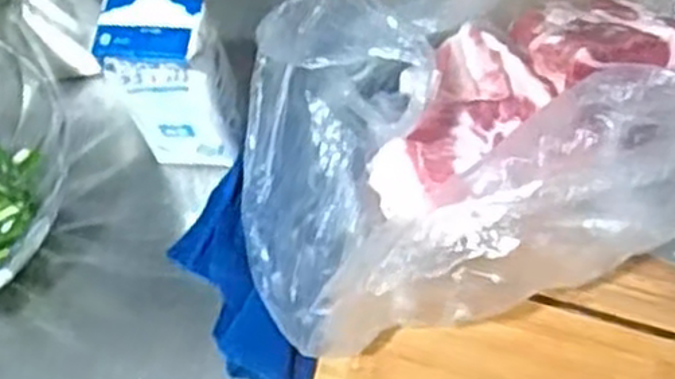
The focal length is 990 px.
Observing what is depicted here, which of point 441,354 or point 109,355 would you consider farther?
point 109,355

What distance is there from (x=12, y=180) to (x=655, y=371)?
0.410m

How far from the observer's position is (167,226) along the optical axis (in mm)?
635

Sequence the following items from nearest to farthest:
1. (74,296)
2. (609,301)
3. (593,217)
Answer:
(593,217) → (609,301) → (74,296)

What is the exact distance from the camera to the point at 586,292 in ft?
1.821

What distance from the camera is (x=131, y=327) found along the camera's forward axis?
0.606 metres

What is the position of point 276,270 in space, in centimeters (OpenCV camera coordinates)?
(-3.4, 4.5, 55.0)

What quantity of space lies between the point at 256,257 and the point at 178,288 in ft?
0.279

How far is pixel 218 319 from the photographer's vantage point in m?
0.590

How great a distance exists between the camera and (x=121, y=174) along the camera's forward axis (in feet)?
2.159

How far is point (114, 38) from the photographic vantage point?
53.9 cm

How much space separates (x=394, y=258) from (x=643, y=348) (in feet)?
0.520

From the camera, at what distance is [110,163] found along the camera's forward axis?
0.660 m

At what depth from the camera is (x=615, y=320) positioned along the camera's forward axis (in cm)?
55.3

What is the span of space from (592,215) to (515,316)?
0.085m

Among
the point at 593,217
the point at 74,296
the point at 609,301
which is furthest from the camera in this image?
the point at 74,296

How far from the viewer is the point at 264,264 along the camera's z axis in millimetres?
549

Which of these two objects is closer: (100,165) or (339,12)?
(339,12)

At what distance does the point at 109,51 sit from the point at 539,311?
0.277 metres

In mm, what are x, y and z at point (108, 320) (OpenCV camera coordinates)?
(-139, 79, 611)

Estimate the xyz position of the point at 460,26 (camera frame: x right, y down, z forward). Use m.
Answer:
(0.072, -0.096, 0.574)

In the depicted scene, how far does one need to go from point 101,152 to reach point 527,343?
1.009ft

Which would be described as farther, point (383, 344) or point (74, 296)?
point (74, 296)
